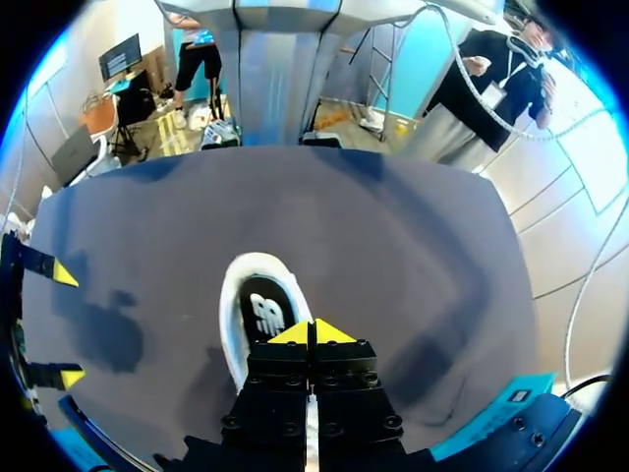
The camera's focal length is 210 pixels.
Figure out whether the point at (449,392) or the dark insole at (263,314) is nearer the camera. the dark insole at (263,314)
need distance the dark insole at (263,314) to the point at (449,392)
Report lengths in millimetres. 363 mm
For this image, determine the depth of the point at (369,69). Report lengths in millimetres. 1541 mm
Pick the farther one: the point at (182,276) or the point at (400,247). the point at (400,247)
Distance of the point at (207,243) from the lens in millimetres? 283 mm
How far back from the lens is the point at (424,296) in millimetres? 310 mm
